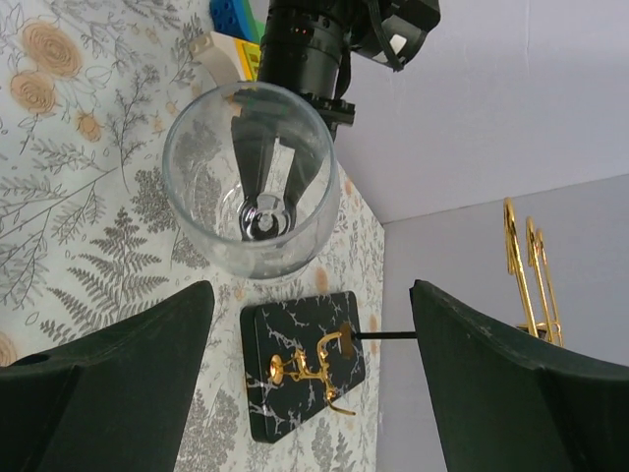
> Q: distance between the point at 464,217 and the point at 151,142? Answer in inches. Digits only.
25.4
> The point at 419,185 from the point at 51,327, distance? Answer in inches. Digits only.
26.4
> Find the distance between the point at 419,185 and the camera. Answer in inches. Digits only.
30.4
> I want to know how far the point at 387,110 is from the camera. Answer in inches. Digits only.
25.1
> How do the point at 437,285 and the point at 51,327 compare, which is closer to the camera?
point at 51,327
